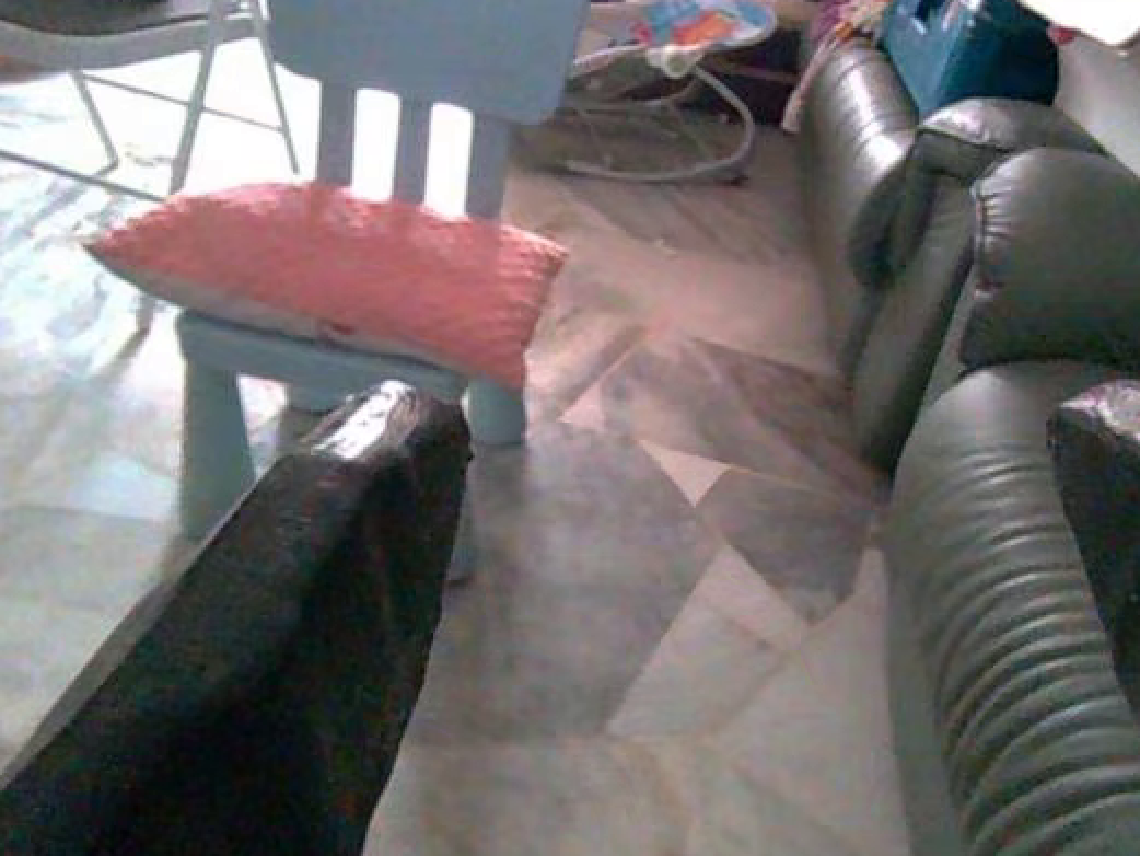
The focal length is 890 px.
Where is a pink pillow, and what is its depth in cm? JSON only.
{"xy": [294, 259], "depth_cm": 87.9}
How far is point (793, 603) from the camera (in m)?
1.08
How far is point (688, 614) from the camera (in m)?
1.04
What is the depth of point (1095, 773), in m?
0.49
